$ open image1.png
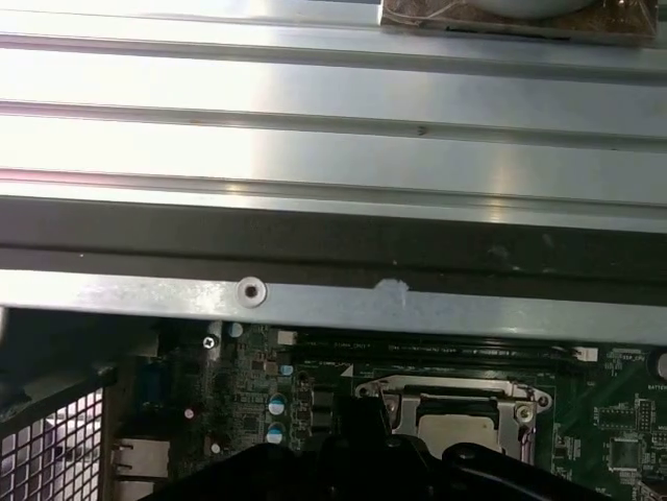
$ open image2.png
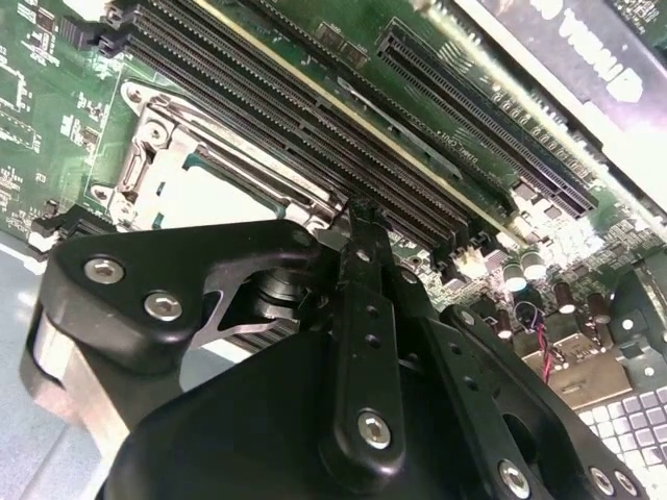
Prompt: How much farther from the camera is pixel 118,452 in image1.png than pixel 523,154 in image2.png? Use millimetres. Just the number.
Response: 59

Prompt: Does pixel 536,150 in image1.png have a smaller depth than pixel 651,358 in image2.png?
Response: No.

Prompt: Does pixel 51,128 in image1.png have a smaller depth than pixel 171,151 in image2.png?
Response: No.

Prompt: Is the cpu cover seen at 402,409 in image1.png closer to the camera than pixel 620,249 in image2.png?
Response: No.

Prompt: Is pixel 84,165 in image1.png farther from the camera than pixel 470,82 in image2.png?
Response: Yes.

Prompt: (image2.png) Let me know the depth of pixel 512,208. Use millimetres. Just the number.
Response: 138

